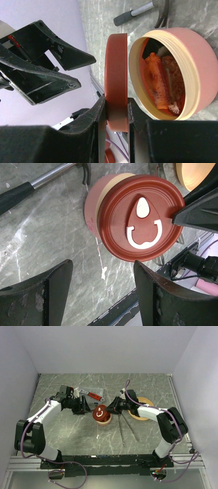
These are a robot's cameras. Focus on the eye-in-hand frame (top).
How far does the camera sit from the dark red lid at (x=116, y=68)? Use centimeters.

Roughly 12 centimeters.

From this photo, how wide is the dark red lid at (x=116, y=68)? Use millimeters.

Something like 19 millimeters.

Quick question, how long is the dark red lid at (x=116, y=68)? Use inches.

It measures roughly 4 inches.

